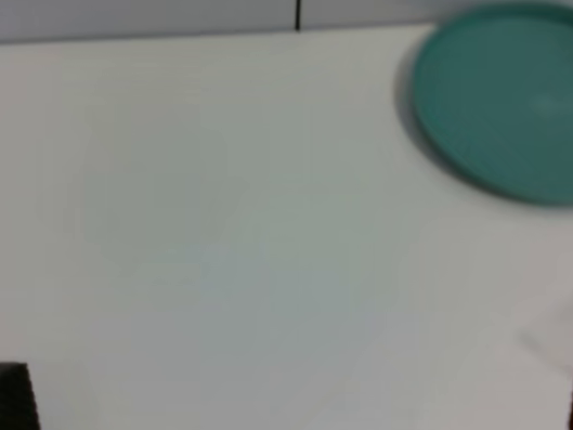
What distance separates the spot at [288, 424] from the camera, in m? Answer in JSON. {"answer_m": 0.381}
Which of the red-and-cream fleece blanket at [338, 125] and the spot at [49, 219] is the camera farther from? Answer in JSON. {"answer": null}
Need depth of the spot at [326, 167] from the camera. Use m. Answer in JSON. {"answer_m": 0.494}
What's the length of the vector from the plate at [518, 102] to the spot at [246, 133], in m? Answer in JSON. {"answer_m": 0.222}
